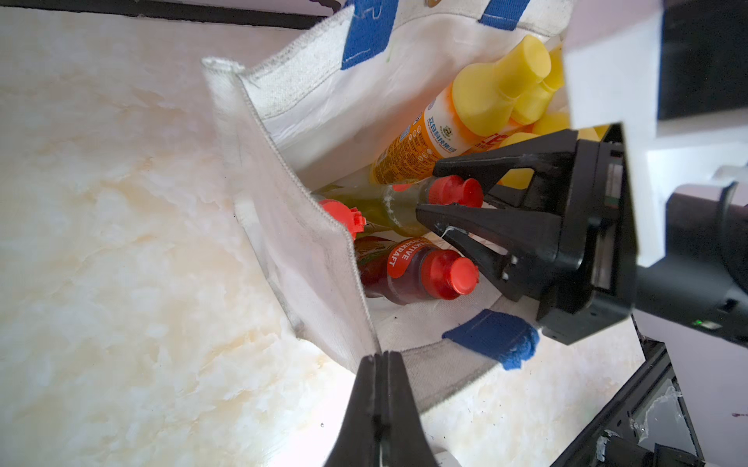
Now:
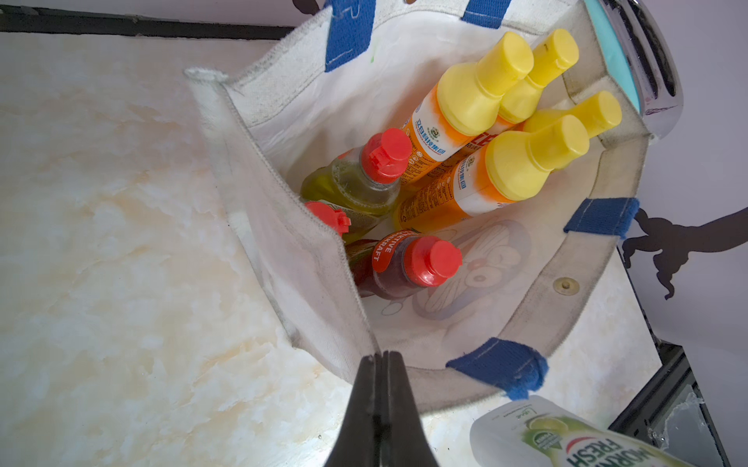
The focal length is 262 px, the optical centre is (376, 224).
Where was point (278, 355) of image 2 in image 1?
[282, 346]
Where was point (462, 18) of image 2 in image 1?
[479, 20]
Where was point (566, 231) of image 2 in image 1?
hidden
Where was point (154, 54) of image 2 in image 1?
[157, 37]
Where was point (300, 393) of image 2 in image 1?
[304, 383]
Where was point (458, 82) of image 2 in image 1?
[474, 82]
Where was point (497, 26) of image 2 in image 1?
[512, 28]
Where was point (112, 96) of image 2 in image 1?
[114, 79]
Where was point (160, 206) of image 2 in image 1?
[164, 195]
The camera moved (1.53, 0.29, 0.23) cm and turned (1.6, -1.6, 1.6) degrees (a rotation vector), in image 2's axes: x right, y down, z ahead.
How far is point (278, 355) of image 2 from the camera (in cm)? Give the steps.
Same point in image 1: (282, 346)
Lens distortion: small, but non-square pixels can throw off triangulation
Depth ~ 29.1 cm
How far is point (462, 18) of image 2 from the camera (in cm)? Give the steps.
Same point in image 1: (479, 20)
Lens distortion: small, but non-square pixels can throw off triangulation
Depth ~ 20.2 cm
